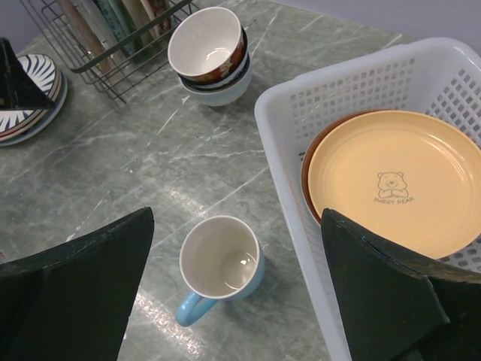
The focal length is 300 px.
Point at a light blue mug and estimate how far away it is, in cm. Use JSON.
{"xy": [222, 262], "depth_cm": 37.6}
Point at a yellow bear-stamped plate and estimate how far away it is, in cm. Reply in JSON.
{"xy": [398, 171], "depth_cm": 36.9}
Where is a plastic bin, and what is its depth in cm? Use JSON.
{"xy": [430, 77], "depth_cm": 37.7}
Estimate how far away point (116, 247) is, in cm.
10.7
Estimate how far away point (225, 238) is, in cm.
34.5
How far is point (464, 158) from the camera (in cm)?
34.1
